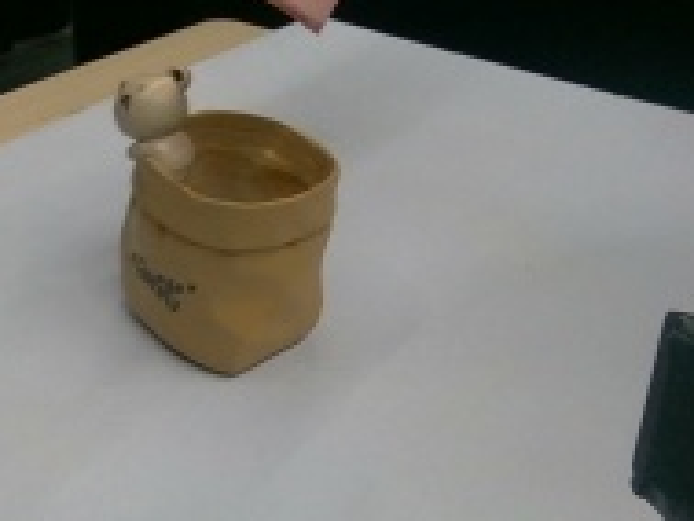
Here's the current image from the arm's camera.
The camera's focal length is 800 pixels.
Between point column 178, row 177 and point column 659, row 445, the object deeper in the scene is point column 178, row 177.
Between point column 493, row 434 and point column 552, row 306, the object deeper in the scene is point column 552, row 306.
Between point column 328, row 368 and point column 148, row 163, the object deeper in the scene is point column 328, row 368.
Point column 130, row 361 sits 31cm from the camera.
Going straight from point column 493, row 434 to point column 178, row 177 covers 15cm.
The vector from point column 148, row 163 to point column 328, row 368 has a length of 11cm.
